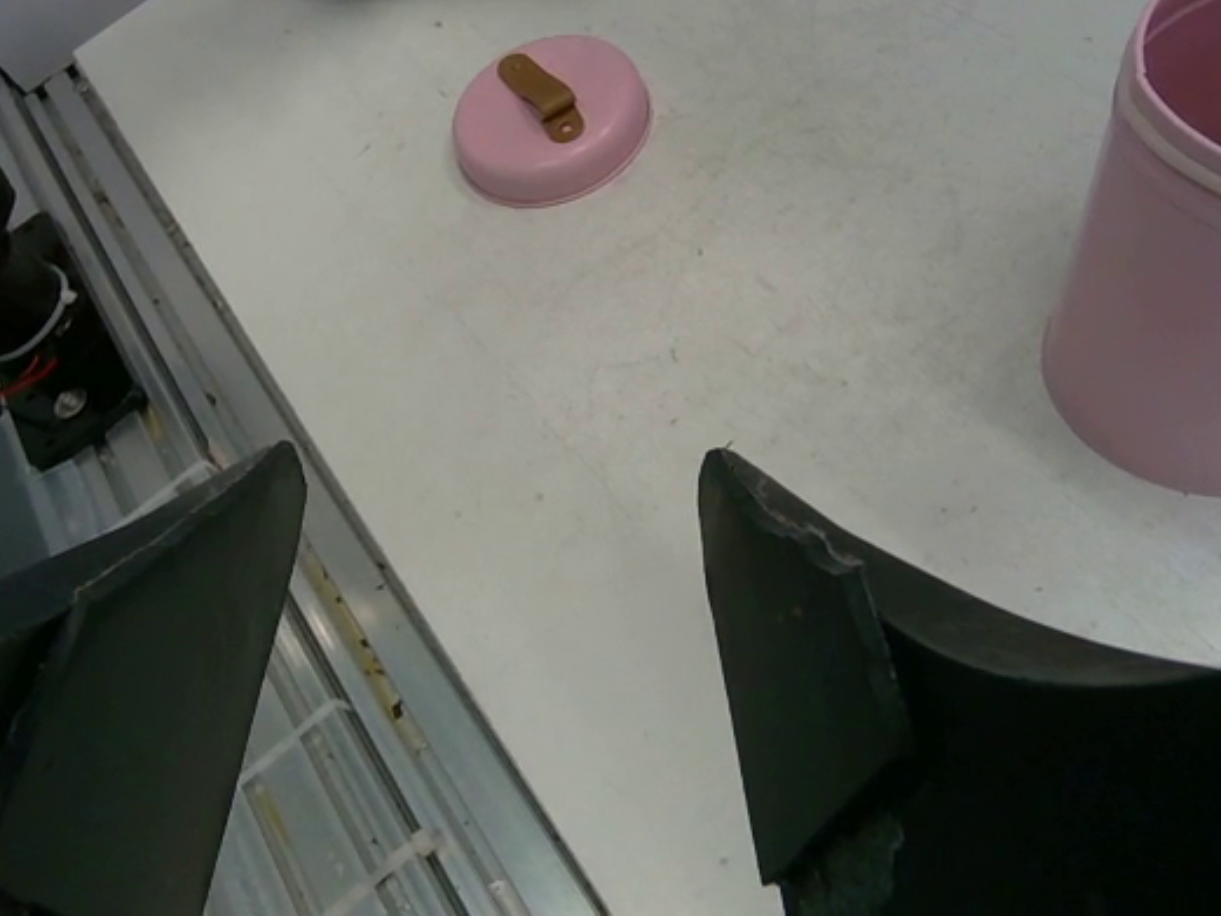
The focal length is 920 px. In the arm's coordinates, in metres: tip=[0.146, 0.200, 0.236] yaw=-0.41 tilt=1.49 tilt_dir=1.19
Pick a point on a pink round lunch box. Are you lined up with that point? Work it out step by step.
Pink round lunch box: pixel (549, 125)
Where the gripper would land if lowered vertically: (702, 751)
Offset right in the picture ~ -0.046 m
Offset up in the picture ~ 0.298 m
Picture right, in the arm's axes = (cos(yaw), sin(yaw)) = (cos(-0.41), sin(-0.41)) = (0.917, -0.399)
Picture up, in the arm's axes = (-sin(yaw), cos(yaw)) = (0.399, 0.917)
Move = offset right * picture right + offset up * picture up = -0.046 * (0.917, -0.399) + 0.298 * (0.399, 0.917) = (0.077, 0.292) m
Target = tip + move = (0.146, 0.200) + (0.077, 0.292) = (0.223, 0.492) m
Length of the move = sqrt(0.077**2 + 0.292**2) = 0.302 m
Lined up (within 0.02 m)? 0.302 >= 0.02, so no
